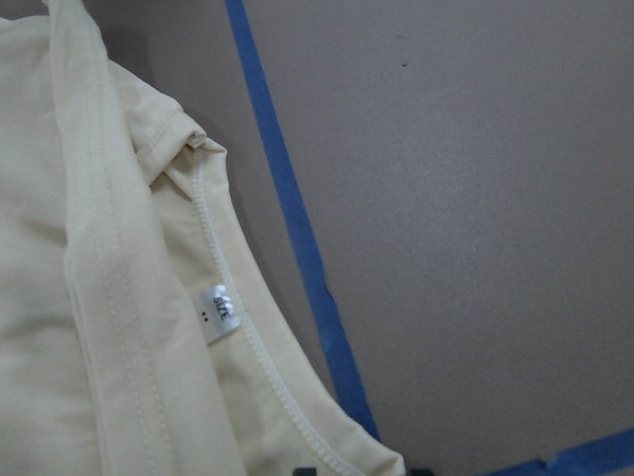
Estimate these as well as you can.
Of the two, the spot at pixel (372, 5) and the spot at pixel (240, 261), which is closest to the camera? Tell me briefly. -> The spot at pixel (240, 261) is closer.
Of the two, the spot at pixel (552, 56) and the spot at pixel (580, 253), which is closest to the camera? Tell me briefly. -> The spot at pixel (580, 253) is closer.
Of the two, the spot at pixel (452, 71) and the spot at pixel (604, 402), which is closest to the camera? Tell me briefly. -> The spot at pixel (604, 402) is closer.
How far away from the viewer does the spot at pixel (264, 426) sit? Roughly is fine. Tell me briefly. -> It's roughly 170 millimetres from the lens.
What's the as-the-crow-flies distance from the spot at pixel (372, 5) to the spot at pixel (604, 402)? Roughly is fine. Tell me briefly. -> It's about 222 millimetres.
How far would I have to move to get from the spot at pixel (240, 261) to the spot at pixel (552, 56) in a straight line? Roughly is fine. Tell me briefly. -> Approximately 180 millimetres.
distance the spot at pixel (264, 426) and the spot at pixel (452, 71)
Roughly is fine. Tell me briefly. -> ~184 millimetres
